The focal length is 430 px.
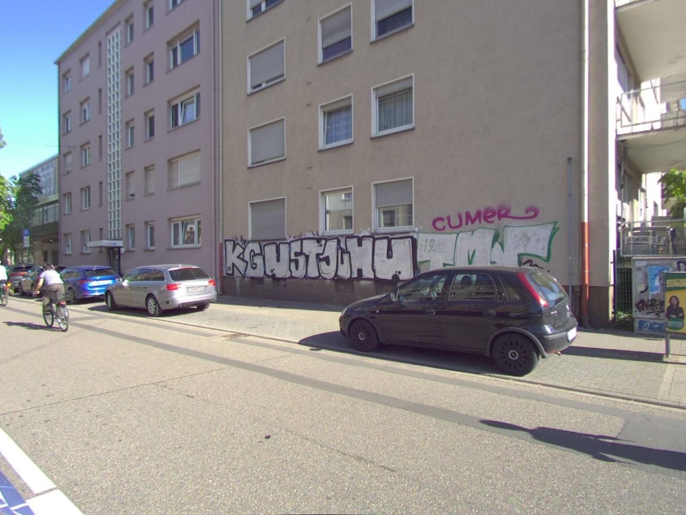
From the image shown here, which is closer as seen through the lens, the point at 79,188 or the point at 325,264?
the point at 325,264

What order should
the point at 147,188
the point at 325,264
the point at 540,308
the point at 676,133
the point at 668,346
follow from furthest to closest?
the point at 147,188
the point at 325,264
the point at 676,133
the point at 668,346
the point at 540,308

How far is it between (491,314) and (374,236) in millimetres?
6743

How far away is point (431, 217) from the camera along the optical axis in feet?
37.3

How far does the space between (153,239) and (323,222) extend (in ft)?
41.1

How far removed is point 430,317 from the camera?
651 cm

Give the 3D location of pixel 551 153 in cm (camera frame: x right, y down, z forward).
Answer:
(453, -220, 957)

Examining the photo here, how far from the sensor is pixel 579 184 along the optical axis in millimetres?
9236

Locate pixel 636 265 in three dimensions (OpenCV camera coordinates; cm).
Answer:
(626, 16, 944)

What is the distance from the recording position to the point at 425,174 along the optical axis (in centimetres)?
1147

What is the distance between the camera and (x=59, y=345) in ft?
26.5

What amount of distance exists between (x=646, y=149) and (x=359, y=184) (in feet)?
23.3

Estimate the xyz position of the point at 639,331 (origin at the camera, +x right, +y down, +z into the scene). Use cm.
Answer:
(566, 137, 846)

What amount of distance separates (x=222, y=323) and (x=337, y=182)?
554 centimetres

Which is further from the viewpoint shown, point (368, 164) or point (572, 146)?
point (368, 164)

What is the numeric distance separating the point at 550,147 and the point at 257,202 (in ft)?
32.9

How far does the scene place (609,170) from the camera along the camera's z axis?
888cm

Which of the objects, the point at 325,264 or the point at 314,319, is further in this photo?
the point at 325,264

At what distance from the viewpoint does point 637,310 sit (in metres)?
9.28

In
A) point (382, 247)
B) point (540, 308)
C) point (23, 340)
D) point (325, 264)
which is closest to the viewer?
point (540, 308)

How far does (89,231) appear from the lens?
26252mm

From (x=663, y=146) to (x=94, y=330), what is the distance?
14077 mm

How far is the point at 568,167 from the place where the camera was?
9365 mm
